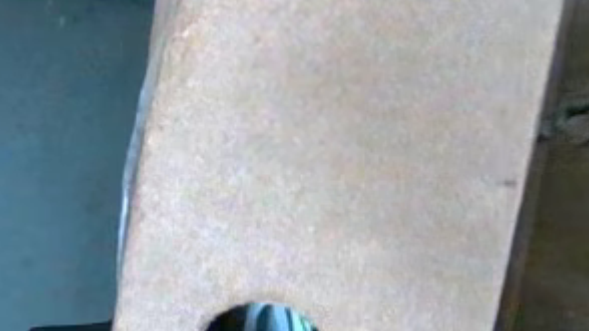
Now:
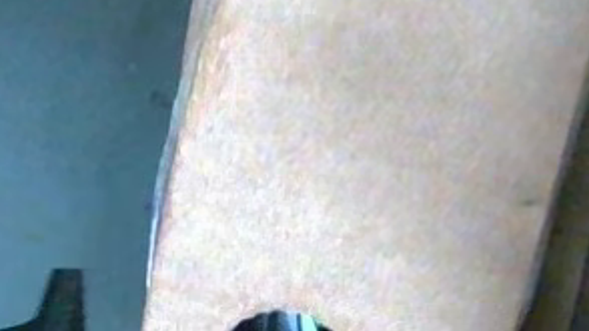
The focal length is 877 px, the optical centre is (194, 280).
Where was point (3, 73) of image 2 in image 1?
out of view
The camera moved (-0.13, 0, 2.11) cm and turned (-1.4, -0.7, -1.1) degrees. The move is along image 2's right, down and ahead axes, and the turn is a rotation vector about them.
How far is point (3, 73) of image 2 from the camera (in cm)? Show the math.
Match in image 1: out of view, so can't triangulate
Depth by eye: about 27.4 cm
